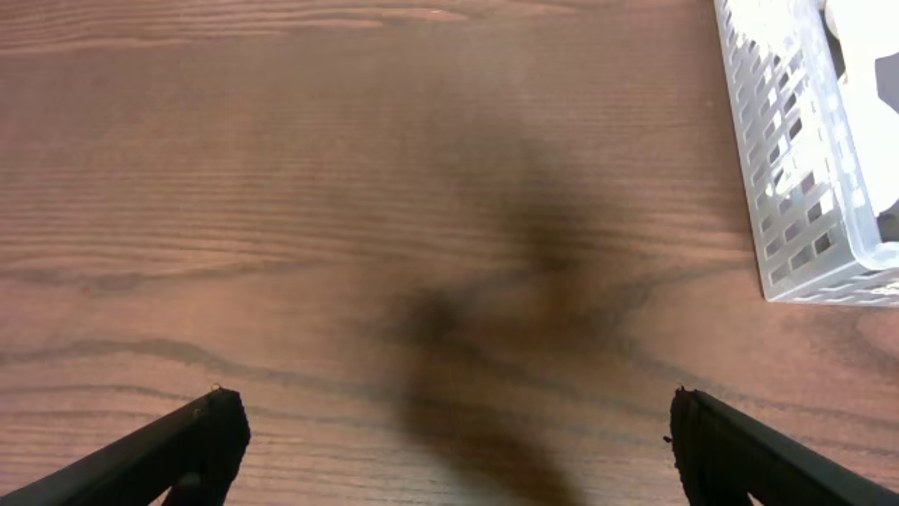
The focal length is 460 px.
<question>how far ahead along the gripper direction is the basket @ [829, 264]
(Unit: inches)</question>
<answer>about 3.2 inches</answer>
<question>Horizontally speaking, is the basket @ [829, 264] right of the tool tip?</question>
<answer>yep</answer>
